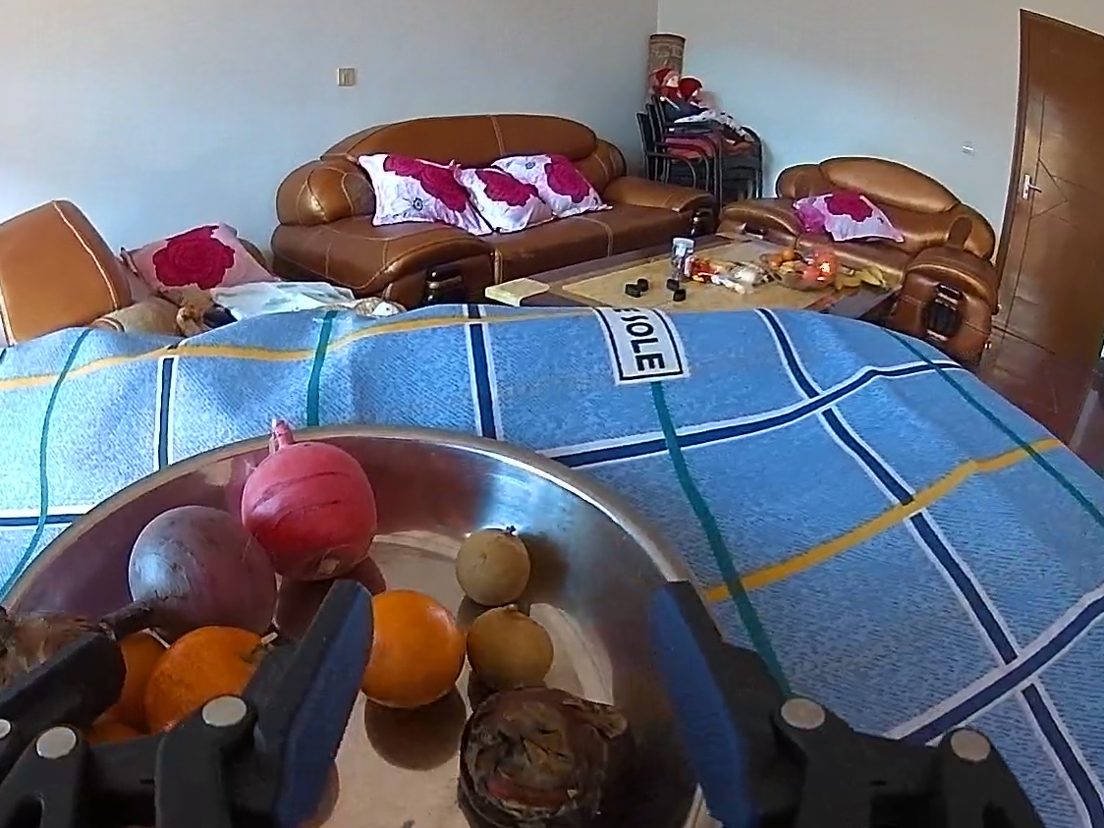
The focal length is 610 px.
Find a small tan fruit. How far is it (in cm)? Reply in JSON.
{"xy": [493, 557], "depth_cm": 20.6}
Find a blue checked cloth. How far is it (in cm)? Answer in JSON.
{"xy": [924, 566], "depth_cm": 17.8}
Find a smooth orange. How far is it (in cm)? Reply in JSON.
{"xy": [416, 641], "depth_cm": 15.9}
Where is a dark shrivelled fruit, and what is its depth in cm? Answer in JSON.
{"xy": [537, 747], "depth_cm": 13.7}
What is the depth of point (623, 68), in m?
3.514
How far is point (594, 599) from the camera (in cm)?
19.8
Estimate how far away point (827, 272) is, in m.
1.562
